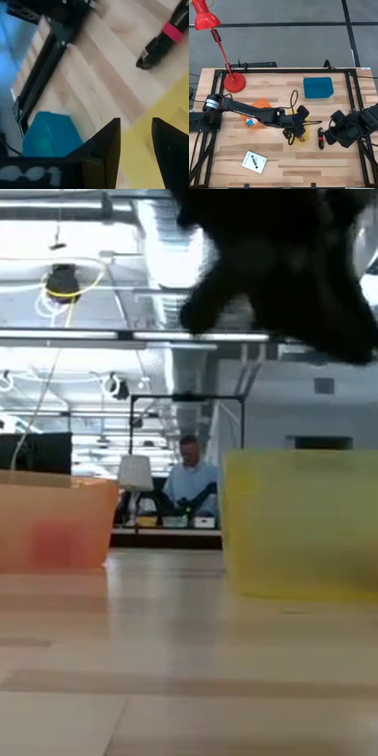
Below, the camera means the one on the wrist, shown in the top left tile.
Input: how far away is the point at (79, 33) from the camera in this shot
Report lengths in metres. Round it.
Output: 0.41 metres
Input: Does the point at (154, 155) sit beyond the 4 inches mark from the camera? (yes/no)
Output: Yes
